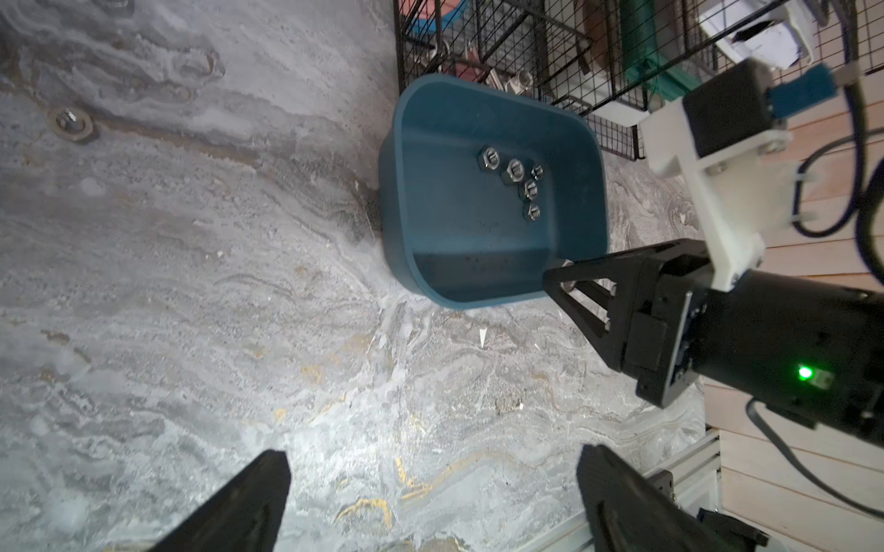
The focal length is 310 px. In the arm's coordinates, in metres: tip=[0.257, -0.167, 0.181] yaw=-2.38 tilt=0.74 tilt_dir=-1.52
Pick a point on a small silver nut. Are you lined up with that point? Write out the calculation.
Small silver nut: pixel (532, 211)
Spot straight below the gripper: (322, 366)
Offset right in the image ≈ 0.219 m
Offset up in the image ≈ 0.141 m
Image right, in the arm's axes = (cos(yaw), sin(yaw)) = (cos(-2.38), sin(-2.38)) = (-0.724, -0.690)
Image up, in the arm's axes = (-sin(yaw), cos(yaw)) = (0.690, -0.724)
Move = offset right * image right + offset up * image up = 0.219 * (-0.724, -0.690) + 0.141 * (0.690, -0.724) = (-0.061, -0.253) m
Goal = tip + move = (0.257, -0.167) + (-0.061, -0.253) = (0.196, -0.420) m
Distance to move = sqrt((-0.061)^2 + (-0.253)^2) = 0.260 m
Lined up (within 0.02 m)? 0.260 >= 0.02, so no
